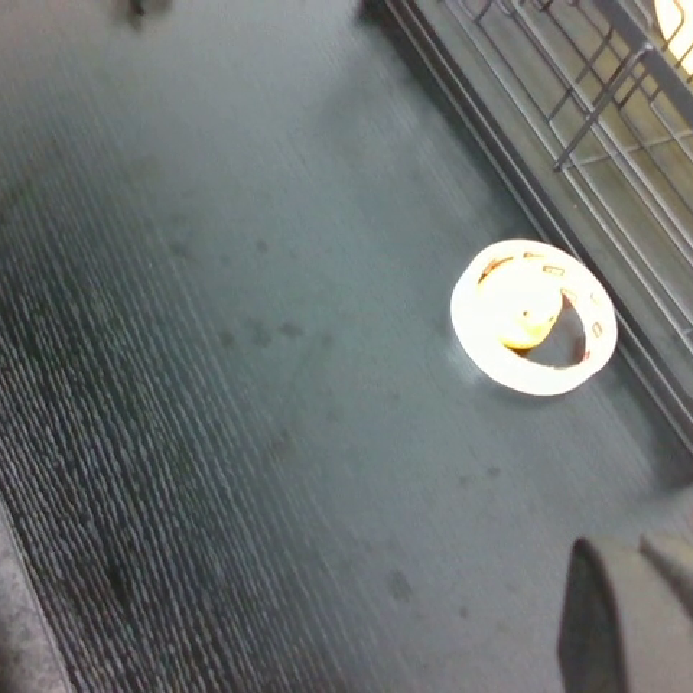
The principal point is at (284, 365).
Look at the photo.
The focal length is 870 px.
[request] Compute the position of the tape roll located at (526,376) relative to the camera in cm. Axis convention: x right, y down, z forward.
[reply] (13.2, 0.6, 48.0)
